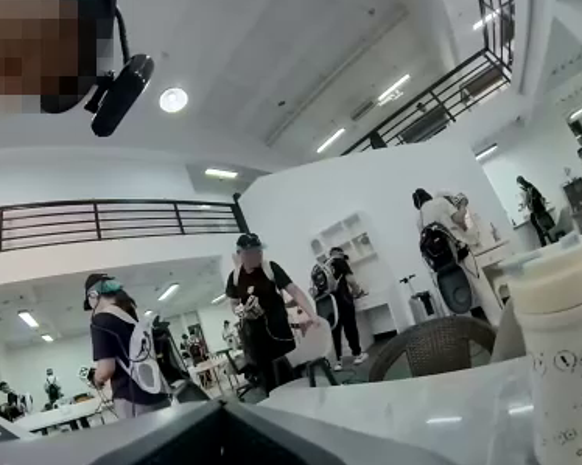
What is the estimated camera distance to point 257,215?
4869 millimetres

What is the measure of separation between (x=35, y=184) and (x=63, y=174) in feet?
1.703

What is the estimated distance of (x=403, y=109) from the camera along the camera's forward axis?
467.8cm

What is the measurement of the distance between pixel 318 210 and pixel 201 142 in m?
3.612

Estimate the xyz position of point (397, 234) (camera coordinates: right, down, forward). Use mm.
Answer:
(1446, -14, 3260)

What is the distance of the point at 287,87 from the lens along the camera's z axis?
5910 millimetres

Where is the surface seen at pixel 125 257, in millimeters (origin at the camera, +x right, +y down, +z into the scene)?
(-2437, 279, 2924)

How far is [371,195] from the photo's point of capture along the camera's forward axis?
11.524ft

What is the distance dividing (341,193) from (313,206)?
20.14 inches

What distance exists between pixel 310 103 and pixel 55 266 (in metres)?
7.011

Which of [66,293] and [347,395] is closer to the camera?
[347,395]

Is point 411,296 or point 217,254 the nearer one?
point 411,296

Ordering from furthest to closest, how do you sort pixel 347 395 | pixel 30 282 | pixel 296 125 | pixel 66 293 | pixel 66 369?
pixel 296 125 > pixel 66 369 > pixel 66 293 > pixel 30 282 > pixel 347 395

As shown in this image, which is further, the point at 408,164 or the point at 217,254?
the point at 217,254

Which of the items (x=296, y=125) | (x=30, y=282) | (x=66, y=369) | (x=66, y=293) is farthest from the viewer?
(x=296, y=125)

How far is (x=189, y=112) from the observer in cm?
516.6

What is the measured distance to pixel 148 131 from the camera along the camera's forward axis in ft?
14.973

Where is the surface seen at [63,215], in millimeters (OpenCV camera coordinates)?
(-3414, -474, 2600)

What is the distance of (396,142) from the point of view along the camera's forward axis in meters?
5.204

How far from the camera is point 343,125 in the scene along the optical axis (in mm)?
7871

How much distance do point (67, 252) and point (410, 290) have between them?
4708mm

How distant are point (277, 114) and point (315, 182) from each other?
3.659 m

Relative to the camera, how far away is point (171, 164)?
15.562ft
